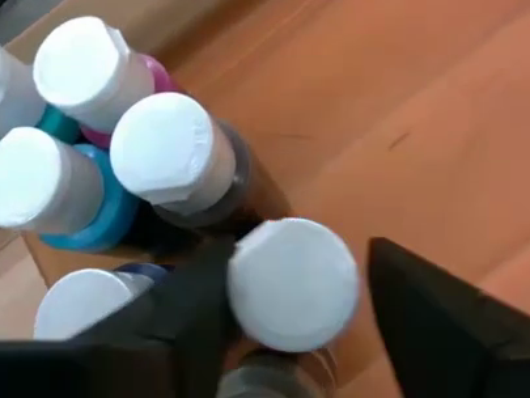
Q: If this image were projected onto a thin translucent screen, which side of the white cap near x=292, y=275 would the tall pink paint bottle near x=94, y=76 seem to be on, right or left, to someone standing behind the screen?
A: right
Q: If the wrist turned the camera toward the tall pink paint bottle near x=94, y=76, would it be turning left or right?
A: left
